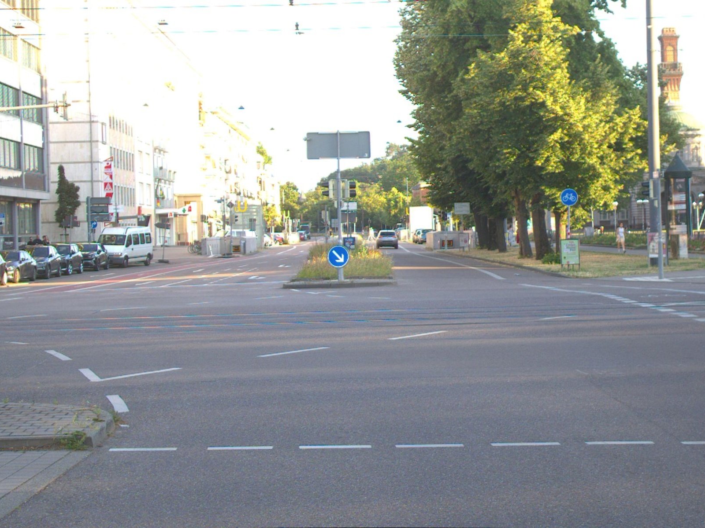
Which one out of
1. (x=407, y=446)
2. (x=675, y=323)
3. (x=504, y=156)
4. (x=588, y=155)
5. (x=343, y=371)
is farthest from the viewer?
(x=504, y=156)

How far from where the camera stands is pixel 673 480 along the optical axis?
9574 millimetres

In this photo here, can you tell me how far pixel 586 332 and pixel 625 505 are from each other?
12939 millimetres

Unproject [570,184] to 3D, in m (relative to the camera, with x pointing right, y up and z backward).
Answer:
(8.84, 3.22, -61.03)

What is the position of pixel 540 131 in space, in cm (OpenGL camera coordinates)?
(756, 529, -6064)

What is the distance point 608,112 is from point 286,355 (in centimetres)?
4310

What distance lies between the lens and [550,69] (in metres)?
59.3

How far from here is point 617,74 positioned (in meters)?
61.7

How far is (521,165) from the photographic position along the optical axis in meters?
60.9

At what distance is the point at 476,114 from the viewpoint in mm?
74598

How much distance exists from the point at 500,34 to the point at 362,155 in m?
23.2

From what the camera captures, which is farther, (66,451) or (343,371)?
(343,371)

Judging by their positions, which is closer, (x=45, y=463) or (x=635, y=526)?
(x=635, y=526)

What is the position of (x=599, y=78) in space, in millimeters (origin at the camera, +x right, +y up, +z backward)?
(9963, 7445, -60879)

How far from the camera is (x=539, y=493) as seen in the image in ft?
30.1

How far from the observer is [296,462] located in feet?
34.5

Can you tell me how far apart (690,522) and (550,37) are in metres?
54.2

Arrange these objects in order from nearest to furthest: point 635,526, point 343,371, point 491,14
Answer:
point 635,526 < point 343,371 < point 491,14

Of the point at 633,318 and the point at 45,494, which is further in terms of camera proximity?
the point at 633,318

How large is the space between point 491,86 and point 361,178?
753 inches

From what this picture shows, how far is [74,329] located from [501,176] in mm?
52970

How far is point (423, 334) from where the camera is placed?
21.9 m

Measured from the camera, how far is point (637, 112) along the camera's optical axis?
6161 centimetres
